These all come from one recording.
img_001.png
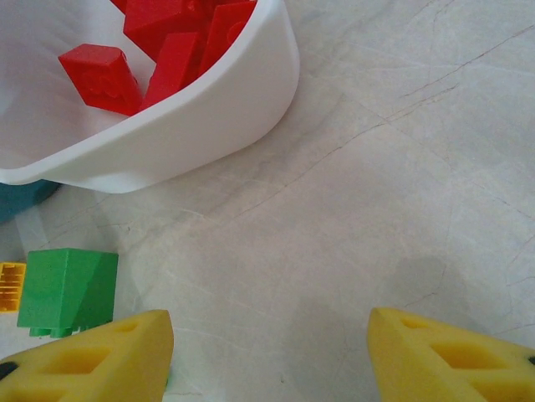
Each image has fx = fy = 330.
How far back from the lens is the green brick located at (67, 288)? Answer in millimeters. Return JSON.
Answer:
{"answer_mm": 159}
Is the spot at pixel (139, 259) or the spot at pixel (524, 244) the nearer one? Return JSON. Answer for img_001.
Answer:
{"answer": "spot at pixel (524, 244)"}
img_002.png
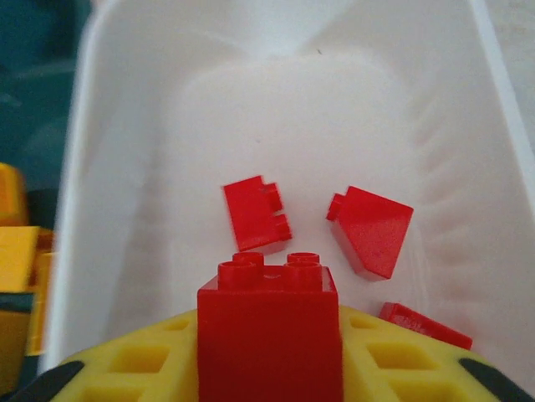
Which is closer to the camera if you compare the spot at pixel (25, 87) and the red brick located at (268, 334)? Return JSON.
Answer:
{"answer": "red brick located at (268, 334)"}
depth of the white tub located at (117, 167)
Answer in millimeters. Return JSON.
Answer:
{"answer_mm": 147}
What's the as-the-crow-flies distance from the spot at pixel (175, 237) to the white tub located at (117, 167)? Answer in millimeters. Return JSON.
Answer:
{"answer_mm": 50}
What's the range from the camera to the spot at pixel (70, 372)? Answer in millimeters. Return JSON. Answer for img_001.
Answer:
{"answer_mm": 71}
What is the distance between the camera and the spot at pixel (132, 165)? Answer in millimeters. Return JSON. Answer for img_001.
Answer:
{"answer_mm": 147}
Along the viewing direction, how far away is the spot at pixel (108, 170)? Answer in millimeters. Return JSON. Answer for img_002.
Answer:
{"answer_mm": 140}
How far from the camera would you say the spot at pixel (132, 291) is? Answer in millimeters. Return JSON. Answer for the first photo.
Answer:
{"answer_mm": 179}
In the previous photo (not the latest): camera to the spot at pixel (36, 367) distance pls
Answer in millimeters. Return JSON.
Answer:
{"answer_mm": 62}
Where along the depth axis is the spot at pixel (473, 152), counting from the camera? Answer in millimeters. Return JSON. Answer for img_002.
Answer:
{"answer_mm": 133}
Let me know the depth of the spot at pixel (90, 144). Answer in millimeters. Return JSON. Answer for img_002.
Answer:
{"answer_mm": 131}
